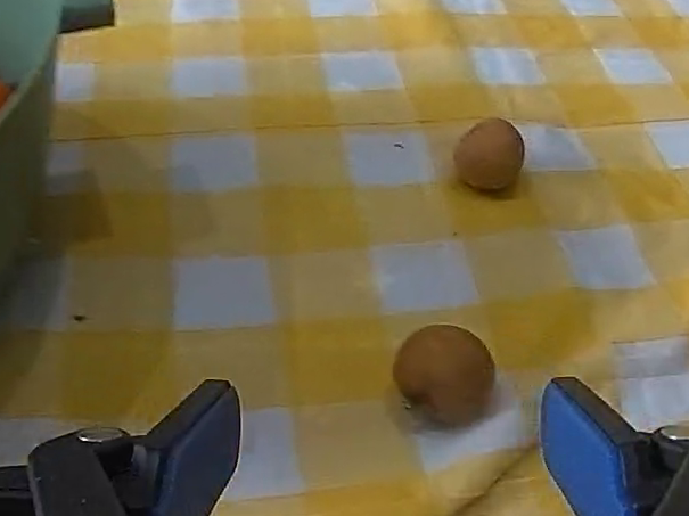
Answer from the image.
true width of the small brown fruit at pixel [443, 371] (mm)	28
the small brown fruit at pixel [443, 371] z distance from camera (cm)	21.6
